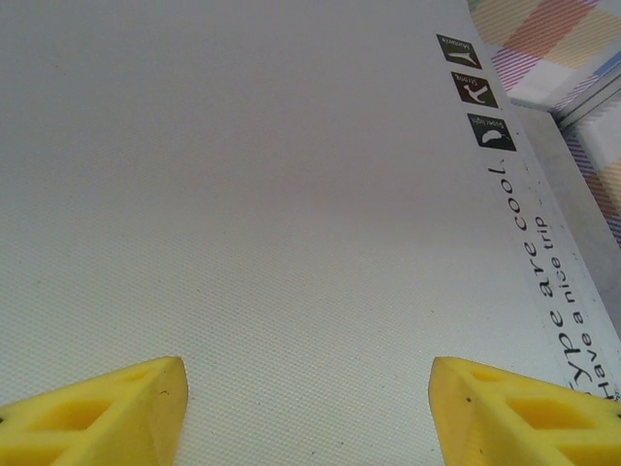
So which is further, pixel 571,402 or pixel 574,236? Pixel 574,236 sits farther back.
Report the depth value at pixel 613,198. It's about 667 millimetres away.
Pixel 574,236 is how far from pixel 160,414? Roughly 646 millimetres.
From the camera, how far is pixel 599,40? Somewhere near 592 millimetres.
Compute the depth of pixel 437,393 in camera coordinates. 89 millimetres from the camera.
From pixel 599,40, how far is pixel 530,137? Straight line: 168 millimetres.
